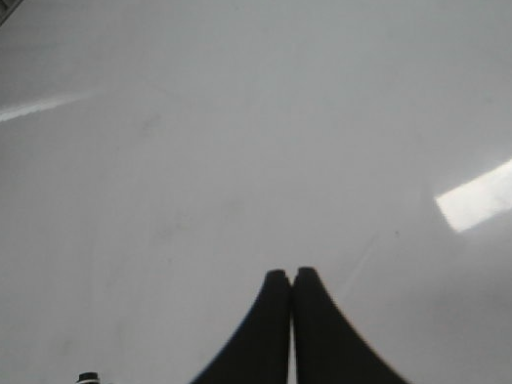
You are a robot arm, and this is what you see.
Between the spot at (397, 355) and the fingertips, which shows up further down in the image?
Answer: The spot at (397, 355) is further down in the image.
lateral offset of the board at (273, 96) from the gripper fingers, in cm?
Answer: Roughly 1.4 cm to the left for the board at (273, 96).
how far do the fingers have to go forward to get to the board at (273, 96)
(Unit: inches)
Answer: Approximately 10.9 in.
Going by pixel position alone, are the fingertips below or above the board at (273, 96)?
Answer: In the image, the fingertips are below the board at (273, 96).
